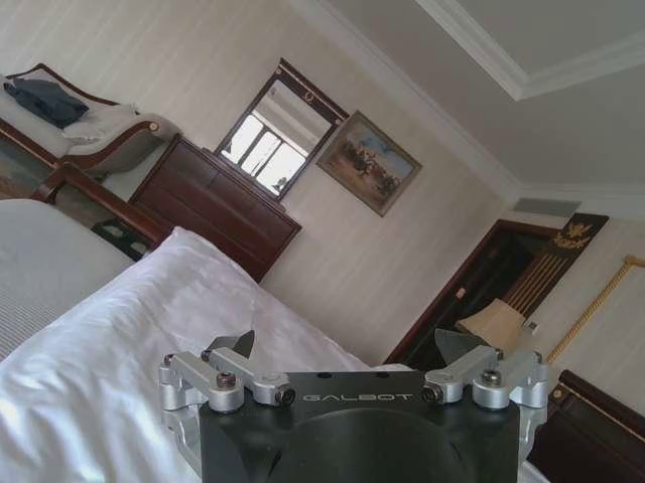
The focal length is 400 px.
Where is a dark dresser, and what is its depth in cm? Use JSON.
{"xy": [191, 190], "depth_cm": 296.6}
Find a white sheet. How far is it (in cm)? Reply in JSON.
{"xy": [82, 418], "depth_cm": 48.7}
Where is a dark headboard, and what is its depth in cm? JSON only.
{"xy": [590, 440], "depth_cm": 194.0}
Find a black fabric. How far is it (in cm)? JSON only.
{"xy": [43, 98], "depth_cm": 261.3}
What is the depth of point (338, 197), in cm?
364.7
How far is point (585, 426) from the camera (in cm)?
200.0
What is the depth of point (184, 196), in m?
2.965
